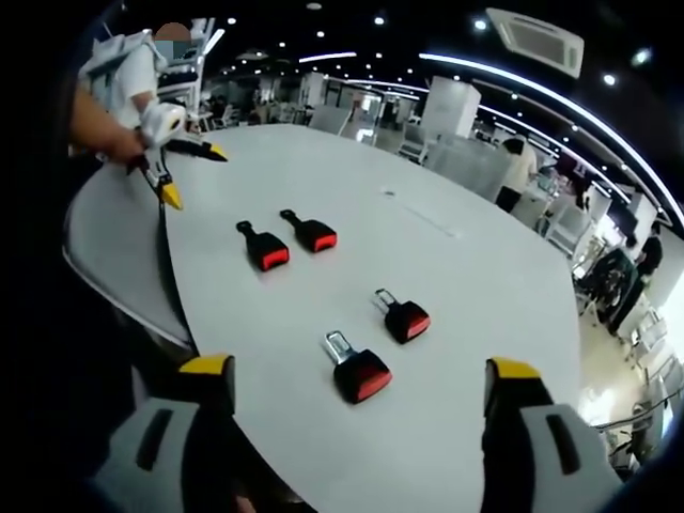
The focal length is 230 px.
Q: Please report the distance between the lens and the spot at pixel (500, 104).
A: 3.892 m
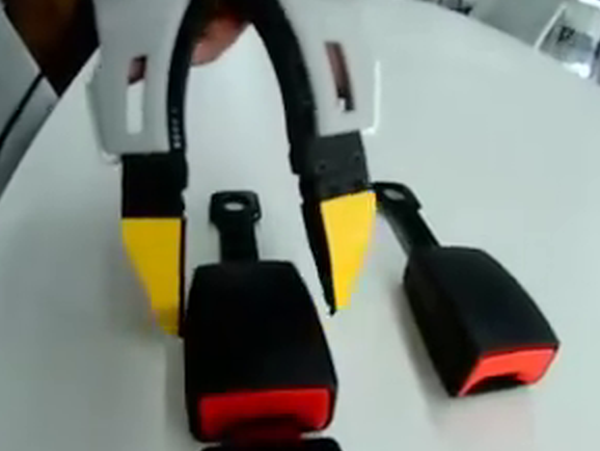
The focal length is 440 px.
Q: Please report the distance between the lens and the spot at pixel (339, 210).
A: 0.159 m
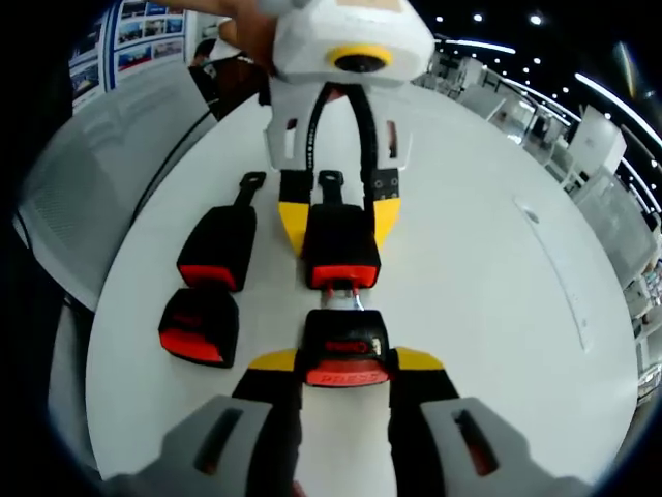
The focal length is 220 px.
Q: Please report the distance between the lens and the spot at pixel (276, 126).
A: 0.116 m
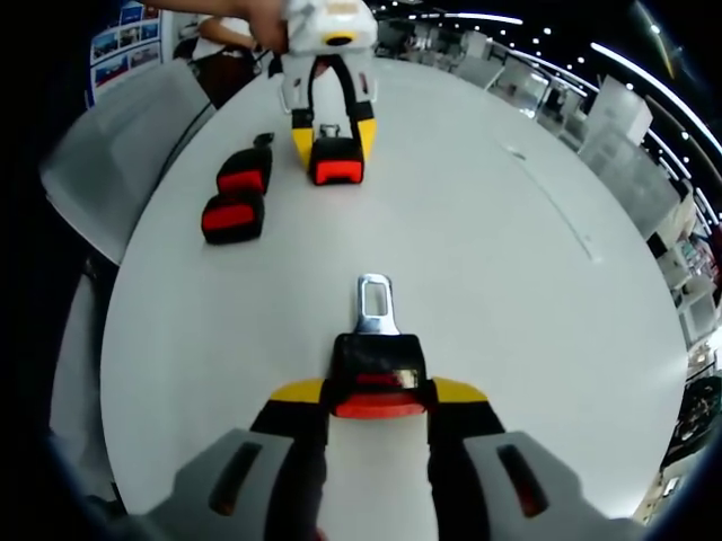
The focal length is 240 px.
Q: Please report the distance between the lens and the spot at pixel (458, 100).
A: 0.552 m
